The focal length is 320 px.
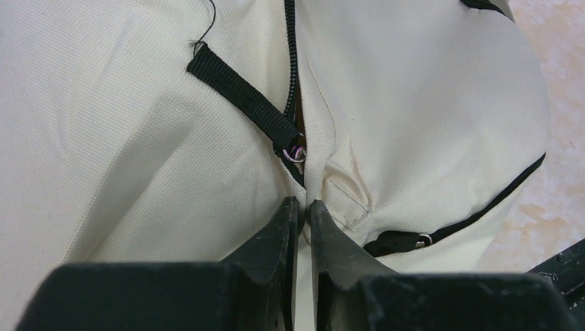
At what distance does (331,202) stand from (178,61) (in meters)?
0.092

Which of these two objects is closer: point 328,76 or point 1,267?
point 1,267

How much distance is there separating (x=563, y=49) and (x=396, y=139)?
14.54 inches

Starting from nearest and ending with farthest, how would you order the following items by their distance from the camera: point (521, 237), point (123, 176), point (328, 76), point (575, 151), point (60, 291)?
1. point (60, 291)
2. point (123, 176)
3. point (328, 76)
4. point (521, 237)
5. point (575, 151)

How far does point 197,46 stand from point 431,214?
143mm

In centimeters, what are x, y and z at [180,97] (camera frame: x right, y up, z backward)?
(-4.3, 2.6, -12.4)

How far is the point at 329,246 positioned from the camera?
3.52 inches

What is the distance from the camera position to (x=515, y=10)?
1.288 ft

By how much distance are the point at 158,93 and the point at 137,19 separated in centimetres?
2.8

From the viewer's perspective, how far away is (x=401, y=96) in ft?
0.650

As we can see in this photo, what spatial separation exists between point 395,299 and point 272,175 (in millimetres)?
114

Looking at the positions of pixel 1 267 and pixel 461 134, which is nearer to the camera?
pixel 1 267

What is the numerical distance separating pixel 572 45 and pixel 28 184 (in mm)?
550

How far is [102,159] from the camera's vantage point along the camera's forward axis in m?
0.117

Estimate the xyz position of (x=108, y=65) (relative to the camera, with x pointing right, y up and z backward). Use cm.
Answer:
(-6.7, 3.7, -11.9)

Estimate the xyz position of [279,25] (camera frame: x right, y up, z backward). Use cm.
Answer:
(-0.6, 6.1, -14.1)

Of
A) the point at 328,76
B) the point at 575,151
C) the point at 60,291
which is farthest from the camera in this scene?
the point at 575,151

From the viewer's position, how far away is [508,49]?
230mm

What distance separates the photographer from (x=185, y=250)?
0.137m

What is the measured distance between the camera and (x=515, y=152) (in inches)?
7.68

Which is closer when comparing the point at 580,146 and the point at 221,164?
the point at 221,164

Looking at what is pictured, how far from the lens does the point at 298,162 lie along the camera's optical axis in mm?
142

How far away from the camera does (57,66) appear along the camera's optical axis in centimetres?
11.9
